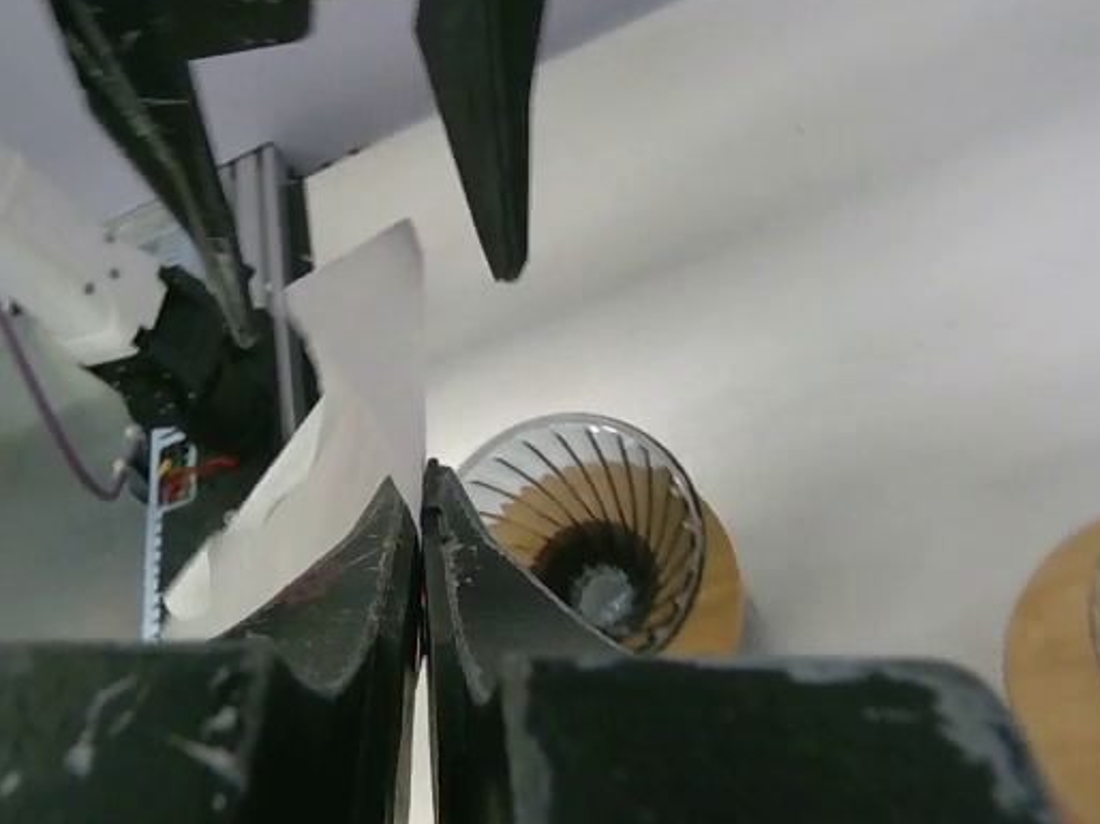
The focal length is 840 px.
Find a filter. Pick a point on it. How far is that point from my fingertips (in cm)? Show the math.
Where the fingertips would meet: pixel (424, 485), depth ≈ 14.9 cm
Filter: pixel (585, 501), depth ≈ 36.7 cm
Ahead = object depth − fingertip depth = 36.7 − 14.9 = 21.8 cm
Right of the fingertips ≈ 6.5 cm
Down from the fingertips ≈ 3.7 cm
Distance = √(ahead² + right² + down²) = √(21.8² + 6.5² + 3.7²) = 23.0 cm
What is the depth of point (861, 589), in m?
0.411
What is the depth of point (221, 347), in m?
0.562
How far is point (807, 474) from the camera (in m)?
0.450
